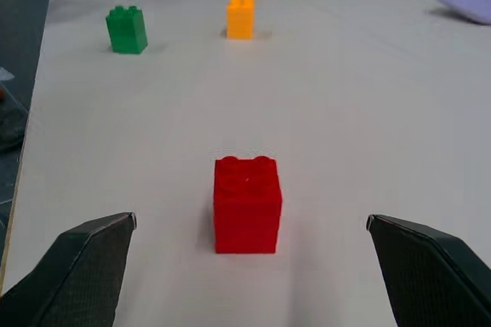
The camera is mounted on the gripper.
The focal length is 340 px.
Measured end to end, the red cube is approximately 0.046 metres.
The real-world width of the red cube is close to 0.029 metres.
The camera depth at the red cube is 0.144 metres.
